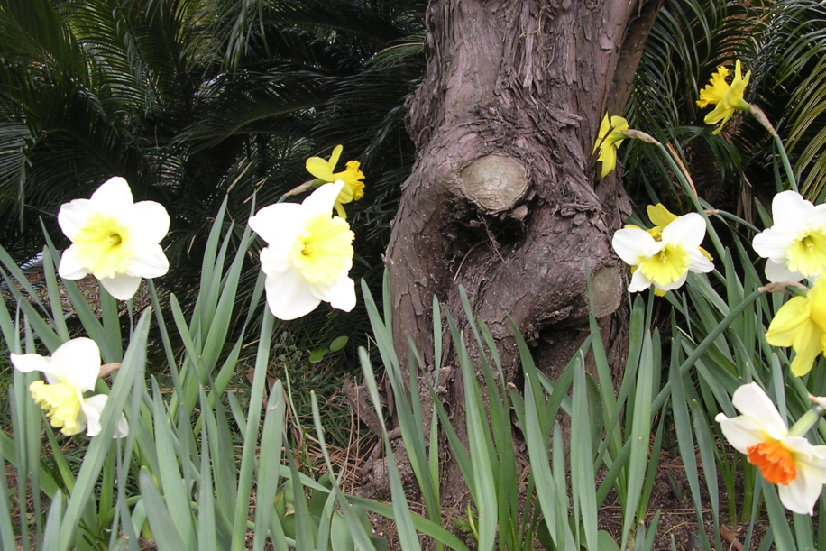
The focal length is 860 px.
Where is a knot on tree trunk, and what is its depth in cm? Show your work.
Pixel: (495, 182)
Endpoints: (462, 181), (529, 182)
Apparent span = √((529 − 462)² + (182 − 181)²) = 67 px
Physical span ≈ 7.4 cm
Distance = focal length × physical span ÷ apparent span = 860 × 7.4 ÷ 67 = 95.0 cm
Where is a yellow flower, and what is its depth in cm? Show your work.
Pixel: (306, 254)
Endpoints: (304, 201), (307, 312)
Apparent span = √((307 − 304)² + (312 − 201)²) = 111 px
Physical span ≈ 7.9 cm
Distance = focal length × physical span ÷ apparent span = 860 × 7.9 ÷ 111 = 61.2 cm
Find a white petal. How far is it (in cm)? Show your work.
Pixel: (278, 222)
Endpoints: (252, 228), (304, 215)
Apparent span = √((304 − 252)² + (228 − 215)²) = 54 px
Physical span ≈ 3.8 cm
Distance = focal length × physical span ÷ apparent span = 860 × 3.8 ÷ 54 = 60.5 cm
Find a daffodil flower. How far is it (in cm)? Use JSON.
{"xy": [784, 448], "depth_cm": 54.8}
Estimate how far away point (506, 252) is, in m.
0.988
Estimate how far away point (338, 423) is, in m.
1.267
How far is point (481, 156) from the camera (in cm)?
94.5
